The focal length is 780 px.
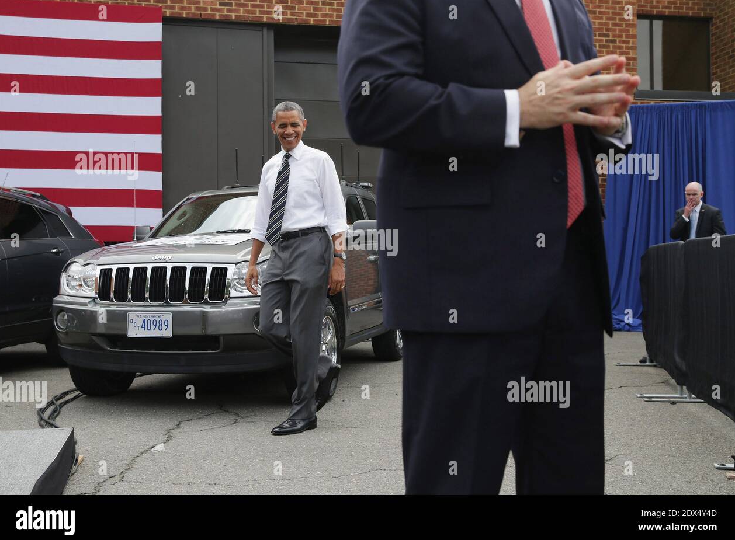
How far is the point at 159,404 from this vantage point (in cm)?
590

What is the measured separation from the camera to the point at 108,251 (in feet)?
19.4

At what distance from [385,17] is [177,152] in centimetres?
1023

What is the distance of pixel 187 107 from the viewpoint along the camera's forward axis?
11.3m

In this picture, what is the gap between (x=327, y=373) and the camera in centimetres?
546

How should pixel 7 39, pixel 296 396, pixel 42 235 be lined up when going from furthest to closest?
pixel 7 39, pixel 42 235, pixel 296 396

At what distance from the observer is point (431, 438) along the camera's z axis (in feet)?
5.22

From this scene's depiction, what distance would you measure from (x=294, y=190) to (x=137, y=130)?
6.57 meters

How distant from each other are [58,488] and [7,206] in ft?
14.6

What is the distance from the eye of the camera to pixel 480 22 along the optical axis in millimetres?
1567

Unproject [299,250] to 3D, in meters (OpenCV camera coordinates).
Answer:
(-0.43, -0.12, 4.89)

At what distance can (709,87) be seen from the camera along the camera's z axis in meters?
13.6

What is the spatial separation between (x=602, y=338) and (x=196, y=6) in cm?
1081

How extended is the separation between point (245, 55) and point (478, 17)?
10.5 meters

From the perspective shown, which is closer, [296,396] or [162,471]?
[162,471]

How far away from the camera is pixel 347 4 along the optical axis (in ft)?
5.43

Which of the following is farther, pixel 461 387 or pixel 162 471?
pixel 162 471

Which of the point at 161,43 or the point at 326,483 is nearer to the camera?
the point at 326,483

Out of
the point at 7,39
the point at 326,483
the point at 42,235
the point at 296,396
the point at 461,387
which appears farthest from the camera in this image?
the point at 7,39

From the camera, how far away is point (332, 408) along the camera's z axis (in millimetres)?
5764

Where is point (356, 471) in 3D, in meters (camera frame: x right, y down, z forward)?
(-0.06, 1.05, 4.05)

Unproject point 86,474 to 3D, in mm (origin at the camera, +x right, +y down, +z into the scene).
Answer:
(-1452, 1061, 4028)

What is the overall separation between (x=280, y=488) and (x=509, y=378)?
95.4 inches
